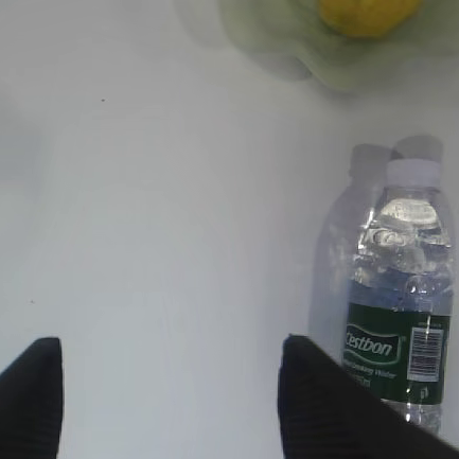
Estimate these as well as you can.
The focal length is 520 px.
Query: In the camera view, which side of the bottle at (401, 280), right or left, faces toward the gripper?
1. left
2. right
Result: 1. left
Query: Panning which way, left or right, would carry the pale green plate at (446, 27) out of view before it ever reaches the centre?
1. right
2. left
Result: 2. left
